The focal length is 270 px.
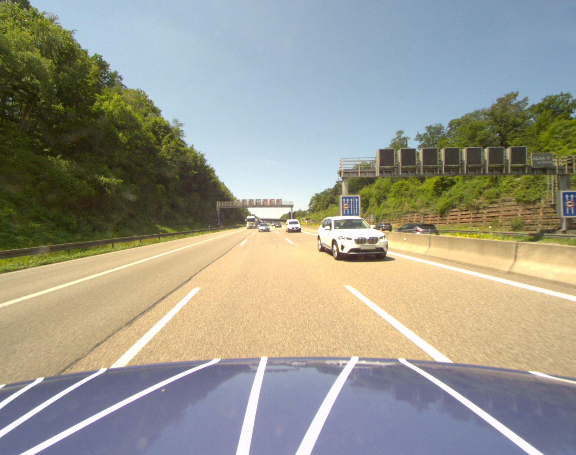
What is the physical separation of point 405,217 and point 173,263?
5580 centimetres

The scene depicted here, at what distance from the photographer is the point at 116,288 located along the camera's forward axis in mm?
6886

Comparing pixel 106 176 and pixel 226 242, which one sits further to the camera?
pixel 106 176

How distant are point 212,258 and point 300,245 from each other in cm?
658

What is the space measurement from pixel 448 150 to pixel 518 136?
57365 millimetres

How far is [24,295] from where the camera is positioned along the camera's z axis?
6.25m

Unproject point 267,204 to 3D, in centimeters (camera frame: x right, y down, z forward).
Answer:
(-611, -601, 7125)

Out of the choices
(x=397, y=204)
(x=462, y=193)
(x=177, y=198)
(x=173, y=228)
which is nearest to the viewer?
(x=173, y=228)

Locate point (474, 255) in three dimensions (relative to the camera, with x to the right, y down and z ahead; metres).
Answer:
(5.51, 0.84, 8.65)

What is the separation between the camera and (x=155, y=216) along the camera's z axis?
40446mm

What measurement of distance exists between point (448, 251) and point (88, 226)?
25.0 metres

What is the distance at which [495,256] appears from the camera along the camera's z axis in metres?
7.96

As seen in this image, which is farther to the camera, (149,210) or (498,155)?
(149,210)

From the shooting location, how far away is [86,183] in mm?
24283

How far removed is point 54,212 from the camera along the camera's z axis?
1903 cm

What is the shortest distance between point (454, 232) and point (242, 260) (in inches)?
528

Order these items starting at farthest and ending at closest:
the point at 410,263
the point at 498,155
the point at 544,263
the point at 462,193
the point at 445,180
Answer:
1. the point at 445,180
2. the point at 462,193
3. the point at 498,155
4. the point at 410,263
5. the point at 544,263

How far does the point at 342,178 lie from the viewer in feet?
78.8

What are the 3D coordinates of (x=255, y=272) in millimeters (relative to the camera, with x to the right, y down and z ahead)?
(-1134, 1463, 8755)

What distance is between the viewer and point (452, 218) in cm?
4527

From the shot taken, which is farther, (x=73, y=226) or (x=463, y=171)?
(x=463, y=171)

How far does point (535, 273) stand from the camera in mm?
6778

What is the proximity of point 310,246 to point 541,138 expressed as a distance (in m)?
60.2
